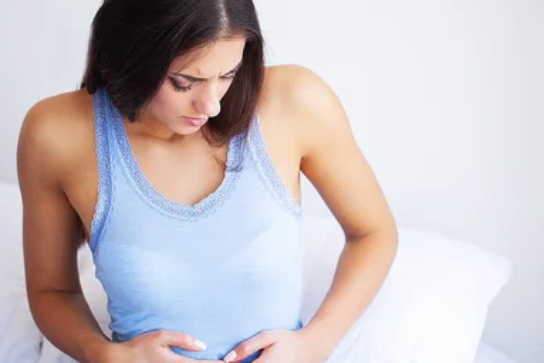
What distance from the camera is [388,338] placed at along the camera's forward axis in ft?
5.28

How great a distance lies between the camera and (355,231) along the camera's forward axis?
1.60 meters

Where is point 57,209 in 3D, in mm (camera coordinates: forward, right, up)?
(1504, -327, -43)

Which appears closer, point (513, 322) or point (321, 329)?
point (321, 329)

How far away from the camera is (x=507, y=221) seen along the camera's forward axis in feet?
6.73

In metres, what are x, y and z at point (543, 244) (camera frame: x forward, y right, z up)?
(2.03, 0.57, -0.13)

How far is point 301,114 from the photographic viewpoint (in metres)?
1.50

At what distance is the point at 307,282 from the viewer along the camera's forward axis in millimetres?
1786

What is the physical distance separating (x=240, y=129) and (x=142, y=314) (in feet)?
1.03

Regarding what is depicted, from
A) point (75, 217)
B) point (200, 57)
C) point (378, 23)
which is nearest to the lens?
point (200, 57)

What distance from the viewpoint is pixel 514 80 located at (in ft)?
6.48

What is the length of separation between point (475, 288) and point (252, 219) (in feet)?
1.72

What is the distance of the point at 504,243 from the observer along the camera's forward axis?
2.07m

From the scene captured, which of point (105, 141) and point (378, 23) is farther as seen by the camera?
point (378, 23)

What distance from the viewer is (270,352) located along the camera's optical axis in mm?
1407

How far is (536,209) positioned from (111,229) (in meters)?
0.98

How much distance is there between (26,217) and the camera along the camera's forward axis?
1523 mm

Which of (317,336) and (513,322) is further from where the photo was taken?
(513,322)

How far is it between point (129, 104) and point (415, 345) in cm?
62

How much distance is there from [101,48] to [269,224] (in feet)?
1.15

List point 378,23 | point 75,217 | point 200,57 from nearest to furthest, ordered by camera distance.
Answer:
point 200,57, point 75,217, point 378,23

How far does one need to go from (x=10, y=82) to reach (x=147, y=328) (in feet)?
3.60

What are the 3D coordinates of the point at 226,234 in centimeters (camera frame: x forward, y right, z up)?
(144, -7, -8)
